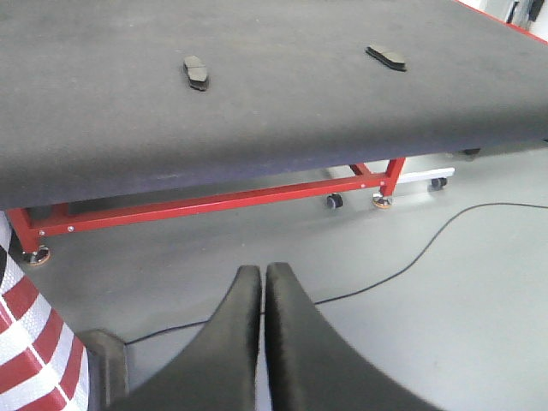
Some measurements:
**Question:** Point <444, 193> or point <358, 258>, which one's closer?
(A) point <444, 193> (B) point <358, 258>
**Answer:** B

**Question:** So how far away from us is point <73, 62> in this picture?
(A) 73.3cm (B) 40.6cm
**Answer:** A

**Question:** depth of point <222, 32>
(A) 54.6cm (B) 34.1cm (C) 87.5cm
**Answer:** C

**Question:** Can you tell me which is farther away, point <323, 354> or point <412, 111>?
(A) point <412, 111> (B) point <323, 354>
**Answer:** A

**Question:** What's the straight distance from point <323, 354> over to point <386, 32>?
(A) 200.9cm (B) 97.2cm
**Answer:** B

**Question:** How far off is point <386, 32> from whoever took this picture?
(A) 444.9cm (B) 156.8cm (C) 93.1cm (D) 264.1cm
**Answer:** C

